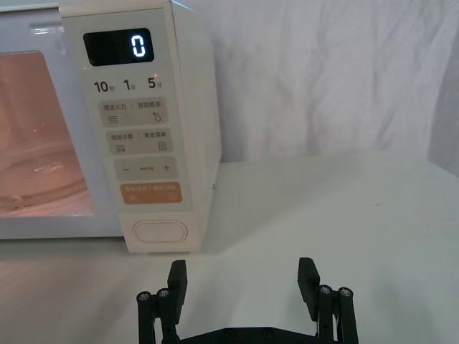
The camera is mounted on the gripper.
Query: Could you tell me how long the button at [155, 231] is in the real world, in inches? Tell me briefly.
Result: Approximately 2.2 in.
